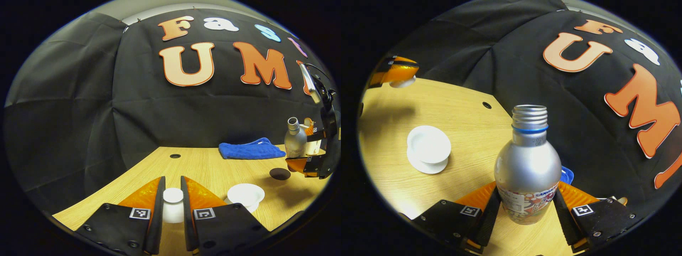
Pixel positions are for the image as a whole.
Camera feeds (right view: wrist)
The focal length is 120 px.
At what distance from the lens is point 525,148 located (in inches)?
3.09

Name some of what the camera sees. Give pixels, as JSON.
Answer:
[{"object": "uncapped silver water bottle", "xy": [527, 166]}]

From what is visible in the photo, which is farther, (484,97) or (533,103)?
(484,97)

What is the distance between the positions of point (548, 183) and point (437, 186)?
220mm

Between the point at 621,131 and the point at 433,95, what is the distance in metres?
0.76

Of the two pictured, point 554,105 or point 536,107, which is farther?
point 554,105

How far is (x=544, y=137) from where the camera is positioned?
0.263 feet

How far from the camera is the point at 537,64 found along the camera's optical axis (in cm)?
49.0

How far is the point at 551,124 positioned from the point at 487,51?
27.20 inches

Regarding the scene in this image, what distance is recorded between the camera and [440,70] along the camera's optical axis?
0.55 m

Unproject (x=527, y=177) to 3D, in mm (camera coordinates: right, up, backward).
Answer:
(10, -39, -72)

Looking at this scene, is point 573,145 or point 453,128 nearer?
point 453,128

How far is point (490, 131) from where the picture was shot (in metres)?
0.43

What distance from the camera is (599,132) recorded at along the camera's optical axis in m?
0.34

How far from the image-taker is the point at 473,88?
0.74 metres

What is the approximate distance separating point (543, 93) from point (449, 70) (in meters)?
0.61

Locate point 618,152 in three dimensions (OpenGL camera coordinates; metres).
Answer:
(0.405, -0.104, -0.284)

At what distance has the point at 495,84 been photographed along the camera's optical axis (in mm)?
681
